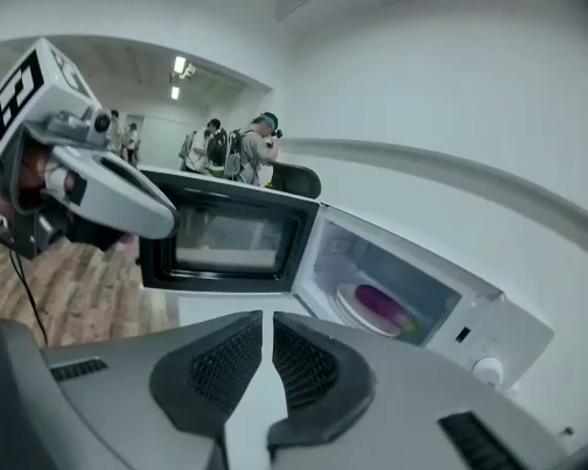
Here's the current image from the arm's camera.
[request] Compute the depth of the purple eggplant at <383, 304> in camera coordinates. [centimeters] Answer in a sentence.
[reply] The camera sees the purple eggplant at <383, 304> at a depth of 37.1 centimeters.
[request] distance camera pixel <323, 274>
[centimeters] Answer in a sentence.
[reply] The camera sees pixel <323, 274> at a depth of 48.8 centimeters.
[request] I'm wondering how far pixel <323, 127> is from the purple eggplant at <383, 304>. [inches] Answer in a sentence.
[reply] The estimated distance from pixel <323, 127> to the purple eggplant at <383, 304> is 69.2 inches.
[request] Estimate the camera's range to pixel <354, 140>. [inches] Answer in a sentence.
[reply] The distance between the lens and pixel <354, 140> is 54.0 inches.
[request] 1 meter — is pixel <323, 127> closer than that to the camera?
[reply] no
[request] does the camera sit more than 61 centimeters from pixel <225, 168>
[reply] yes
